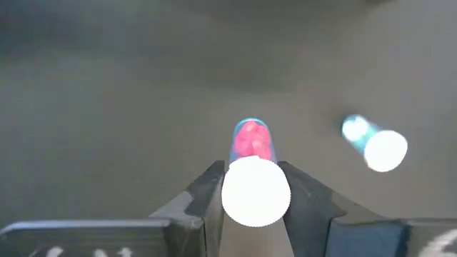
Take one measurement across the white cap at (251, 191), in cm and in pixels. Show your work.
True size: about 2.4 cm
Edge pixels: (221, 191), (290, 191)
Apparent size = 290 - 221 = 69 px
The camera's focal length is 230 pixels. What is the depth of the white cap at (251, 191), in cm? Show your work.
Distance from the camera = focal length * true size / apparent size = 230 * 2.4 / 69 = 8.0 cm
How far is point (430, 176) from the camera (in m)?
0.246
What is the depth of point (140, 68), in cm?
23.1
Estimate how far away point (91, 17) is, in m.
0.217
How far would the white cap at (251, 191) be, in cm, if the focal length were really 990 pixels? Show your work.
Distance from the camera = focal length * true size / apparent size = 990 * 2.4 / 69 = 34.4 cm
